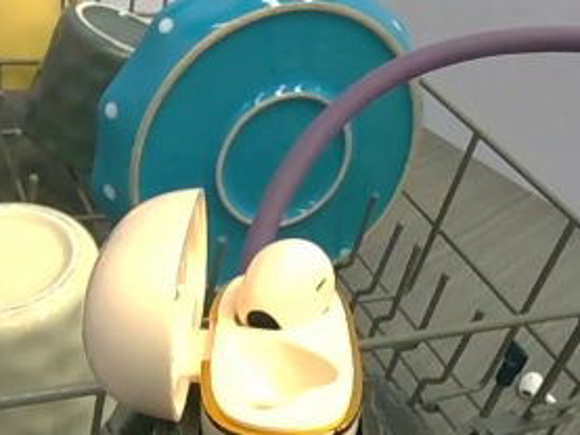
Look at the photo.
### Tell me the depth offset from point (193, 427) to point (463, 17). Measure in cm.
77.2 cm

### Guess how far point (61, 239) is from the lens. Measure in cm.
35.1 cm

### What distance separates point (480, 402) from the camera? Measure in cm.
53.1 cm

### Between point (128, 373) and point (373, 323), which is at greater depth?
point (373, 323)

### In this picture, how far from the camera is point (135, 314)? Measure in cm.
10.1 cm

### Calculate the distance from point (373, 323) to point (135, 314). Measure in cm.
45.8 cm

